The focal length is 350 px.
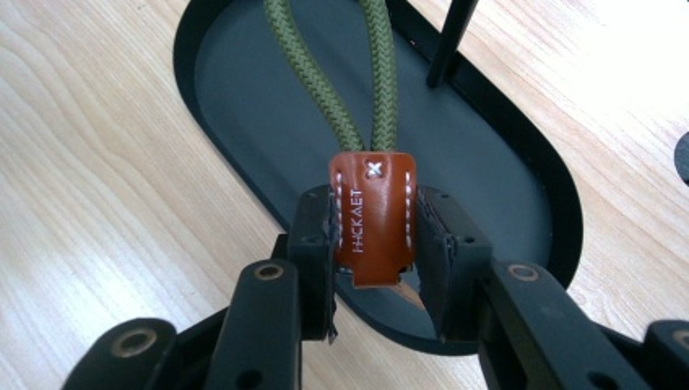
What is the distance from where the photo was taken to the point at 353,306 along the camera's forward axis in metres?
0.218

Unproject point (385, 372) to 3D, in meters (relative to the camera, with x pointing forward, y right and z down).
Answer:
(0.216, 0.026, 0.110)

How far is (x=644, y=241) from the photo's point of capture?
222 millimetres

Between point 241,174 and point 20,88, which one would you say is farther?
point 20,88

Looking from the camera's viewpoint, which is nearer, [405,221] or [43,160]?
[405,221]

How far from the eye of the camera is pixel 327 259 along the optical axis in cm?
7.1

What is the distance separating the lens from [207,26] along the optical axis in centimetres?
25.7

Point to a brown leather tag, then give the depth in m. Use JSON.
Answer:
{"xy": [371, 205], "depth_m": 0.085}

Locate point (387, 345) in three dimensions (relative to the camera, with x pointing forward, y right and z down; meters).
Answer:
(0.219, 0.027, 0.094)

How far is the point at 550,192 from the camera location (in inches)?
8.79

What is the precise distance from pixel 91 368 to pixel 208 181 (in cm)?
20.5

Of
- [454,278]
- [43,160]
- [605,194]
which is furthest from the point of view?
[43,160]

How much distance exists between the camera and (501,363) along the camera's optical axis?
63mm

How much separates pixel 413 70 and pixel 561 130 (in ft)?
0.353

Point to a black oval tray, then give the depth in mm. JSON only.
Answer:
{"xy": [246, 114], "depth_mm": 250}

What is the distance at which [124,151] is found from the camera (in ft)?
0.817

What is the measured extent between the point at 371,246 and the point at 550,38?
24.6cm

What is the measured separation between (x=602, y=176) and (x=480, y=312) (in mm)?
217

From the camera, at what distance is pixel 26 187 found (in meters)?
0.248
